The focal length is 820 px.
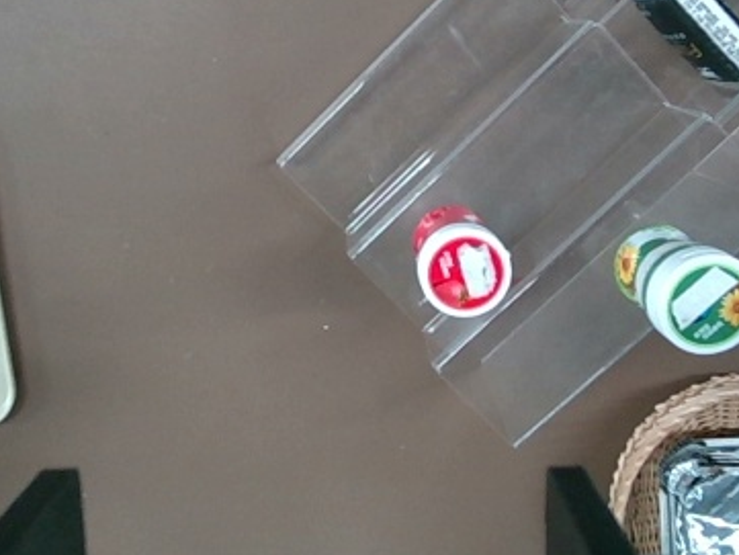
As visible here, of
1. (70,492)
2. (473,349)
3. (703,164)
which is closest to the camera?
(70,492)

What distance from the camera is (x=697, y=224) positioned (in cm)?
56.3

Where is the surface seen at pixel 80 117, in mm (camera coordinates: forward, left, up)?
(607, 219, 121)

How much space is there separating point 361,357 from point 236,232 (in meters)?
0.139

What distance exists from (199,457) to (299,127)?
0.282m

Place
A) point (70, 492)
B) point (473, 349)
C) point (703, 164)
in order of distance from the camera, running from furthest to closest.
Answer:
point (473, 349) → point (703, 164) → point (70, 492)

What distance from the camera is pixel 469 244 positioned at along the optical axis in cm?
41.9

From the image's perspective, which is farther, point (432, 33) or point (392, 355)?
point (392, 355)

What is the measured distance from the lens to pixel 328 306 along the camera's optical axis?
2.107 feet

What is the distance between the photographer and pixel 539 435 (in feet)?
2.198

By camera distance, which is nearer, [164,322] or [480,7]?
[480,7]

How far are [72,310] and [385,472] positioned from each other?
0.282 meters

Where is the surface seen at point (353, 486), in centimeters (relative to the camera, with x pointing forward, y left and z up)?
(68.3, 1.3, -16.9)

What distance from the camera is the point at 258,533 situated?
2.285 ft

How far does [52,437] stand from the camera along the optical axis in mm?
679

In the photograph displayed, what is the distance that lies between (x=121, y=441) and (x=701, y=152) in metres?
0.498

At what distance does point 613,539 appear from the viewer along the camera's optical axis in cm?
11.7

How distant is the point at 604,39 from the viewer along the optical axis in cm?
56.9

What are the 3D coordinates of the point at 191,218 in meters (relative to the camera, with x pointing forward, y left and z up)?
(0.627, 0.138, 0.046)

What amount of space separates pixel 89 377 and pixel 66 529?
21.92 inches

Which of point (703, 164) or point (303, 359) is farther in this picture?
point (303, 359)

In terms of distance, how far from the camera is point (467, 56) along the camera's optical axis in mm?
586

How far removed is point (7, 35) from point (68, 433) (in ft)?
1.041
